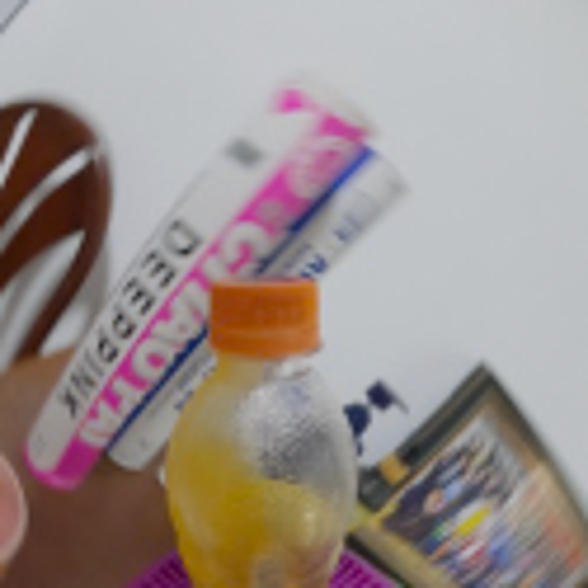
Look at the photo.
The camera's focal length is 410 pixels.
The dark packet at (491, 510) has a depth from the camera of 56.9 centimeters.
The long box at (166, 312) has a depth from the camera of 25.9 centimeters.
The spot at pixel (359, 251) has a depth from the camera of 61.0 centimeters.
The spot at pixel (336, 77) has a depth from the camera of 58.2 centimeters.
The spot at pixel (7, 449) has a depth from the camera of 28.8 centimeters.
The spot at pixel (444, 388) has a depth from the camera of 61.7 centimeters.
